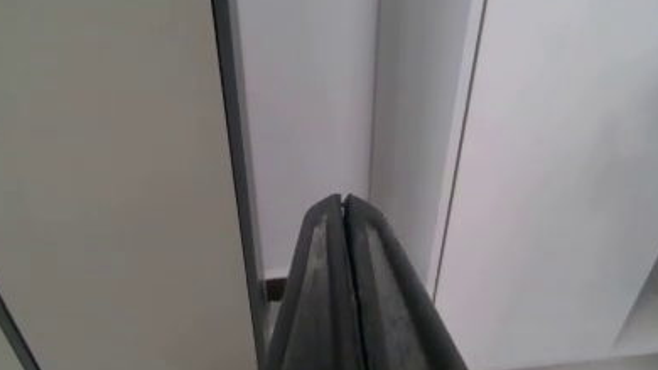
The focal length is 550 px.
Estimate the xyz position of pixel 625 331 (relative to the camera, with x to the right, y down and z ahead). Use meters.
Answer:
(0.356, 0.177, 0.664)

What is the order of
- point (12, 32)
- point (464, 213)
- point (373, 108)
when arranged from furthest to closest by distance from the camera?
point (373, 108) > point (464, 213) > point (12, 32)

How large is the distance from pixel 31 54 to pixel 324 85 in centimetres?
37.5

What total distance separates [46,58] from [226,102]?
0.119m

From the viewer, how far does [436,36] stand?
0.453 m

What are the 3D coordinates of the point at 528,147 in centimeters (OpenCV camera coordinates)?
(16.0, -2.9, 45.6)

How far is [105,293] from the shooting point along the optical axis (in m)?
0.471

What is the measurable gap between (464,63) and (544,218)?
0.179 meters

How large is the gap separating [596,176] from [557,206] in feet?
0.130

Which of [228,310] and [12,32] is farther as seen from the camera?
[228,310]

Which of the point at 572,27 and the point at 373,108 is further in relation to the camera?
the point at 373,108

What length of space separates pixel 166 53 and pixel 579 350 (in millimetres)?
547

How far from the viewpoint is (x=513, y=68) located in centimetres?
41.4

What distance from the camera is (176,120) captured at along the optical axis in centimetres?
39.2

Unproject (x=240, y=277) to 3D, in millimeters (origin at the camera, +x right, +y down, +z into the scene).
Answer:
(-80, 84, 489)

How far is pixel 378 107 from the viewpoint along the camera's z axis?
659 mm

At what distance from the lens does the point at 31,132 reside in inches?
14.80

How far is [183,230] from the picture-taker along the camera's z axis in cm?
44.8

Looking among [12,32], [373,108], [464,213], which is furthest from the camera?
[373,108]

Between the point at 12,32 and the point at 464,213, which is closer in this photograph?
the point at 12,32

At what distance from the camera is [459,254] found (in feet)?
1.685

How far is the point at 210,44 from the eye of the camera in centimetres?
36.6

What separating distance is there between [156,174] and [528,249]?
342 mm
